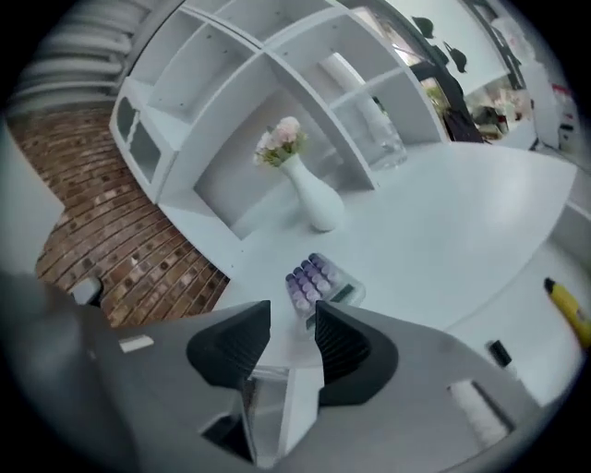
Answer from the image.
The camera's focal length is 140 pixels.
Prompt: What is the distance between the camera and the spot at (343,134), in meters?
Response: 0.295m

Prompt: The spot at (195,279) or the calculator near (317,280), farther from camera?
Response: The spot at (195,279)

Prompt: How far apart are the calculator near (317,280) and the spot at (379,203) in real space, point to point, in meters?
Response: 0.231m

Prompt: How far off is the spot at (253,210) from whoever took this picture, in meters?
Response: 0.765m

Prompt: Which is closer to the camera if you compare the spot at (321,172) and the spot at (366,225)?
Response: The spot at (366,225)

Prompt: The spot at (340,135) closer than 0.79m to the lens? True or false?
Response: True

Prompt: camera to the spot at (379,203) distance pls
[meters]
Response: 0.288m

